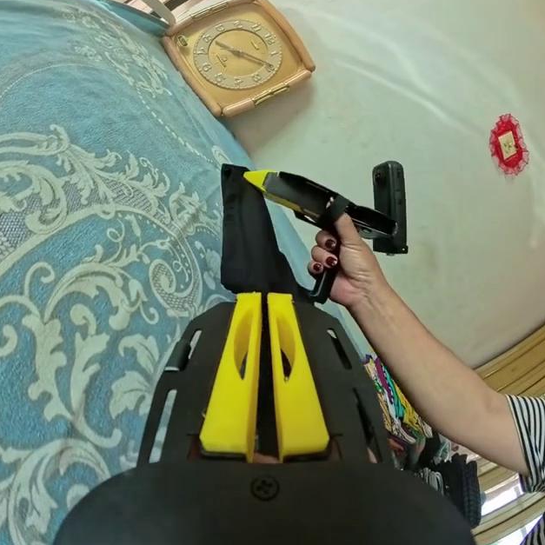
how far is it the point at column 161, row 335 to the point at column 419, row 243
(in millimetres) 1231 mm.
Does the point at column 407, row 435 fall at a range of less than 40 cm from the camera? No.
